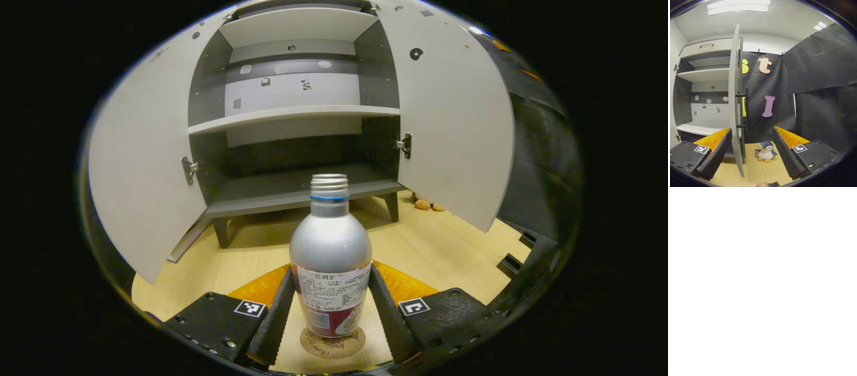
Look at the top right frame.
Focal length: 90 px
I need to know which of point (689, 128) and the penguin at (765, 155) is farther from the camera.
Between point (689, 128) and the penguin at (765, 155), the one lying at greater depth is the penguin at (765, 155).

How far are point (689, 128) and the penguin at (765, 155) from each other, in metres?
The actual distance between point (689, 128) and the penguin at (765, 155) is close to 0.631 m.

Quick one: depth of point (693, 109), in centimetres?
Relative to the camera, point (693, 109) sits at a depth of 57.7 cm.

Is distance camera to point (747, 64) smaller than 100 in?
Yes.

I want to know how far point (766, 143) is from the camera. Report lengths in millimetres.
The distance from the camera to point (766, 143) is 535 mm.

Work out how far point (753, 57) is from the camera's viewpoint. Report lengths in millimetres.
The depth of point (753, 57) is 1080 mm.

